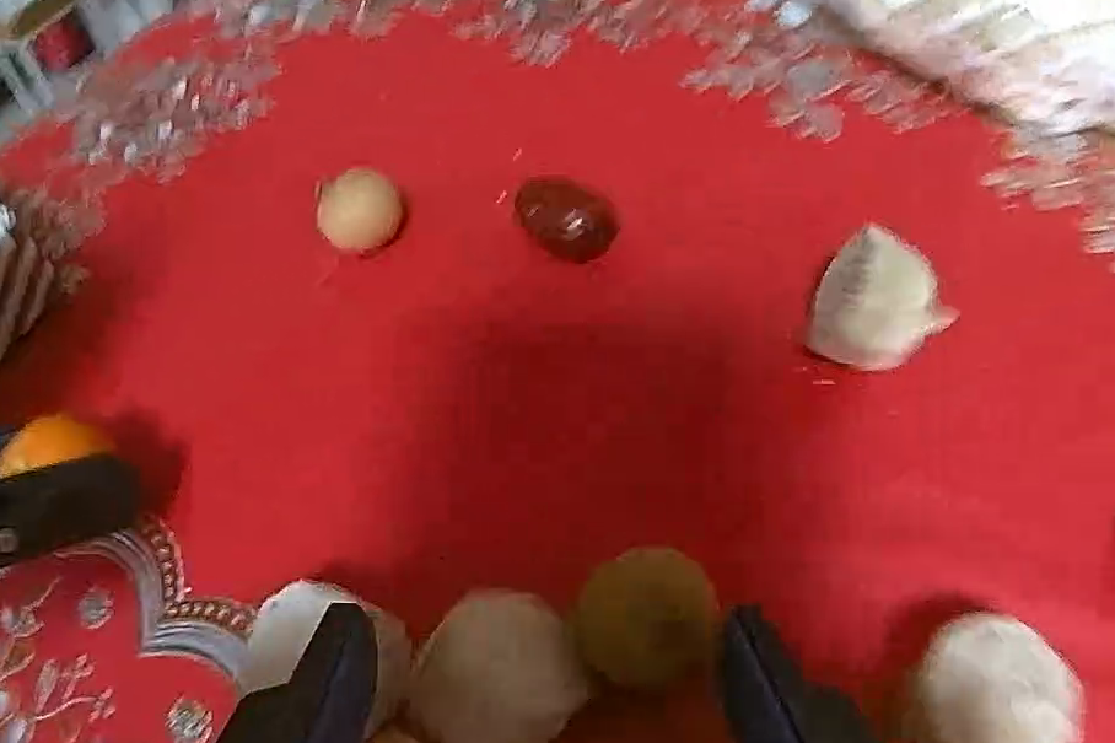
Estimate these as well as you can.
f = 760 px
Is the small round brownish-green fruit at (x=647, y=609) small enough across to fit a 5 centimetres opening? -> Yes.
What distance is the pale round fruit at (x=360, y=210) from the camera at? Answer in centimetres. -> 19.7 centimetres.
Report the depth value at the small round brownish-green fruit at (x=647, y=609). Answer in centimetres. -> 12.4 centimetres.
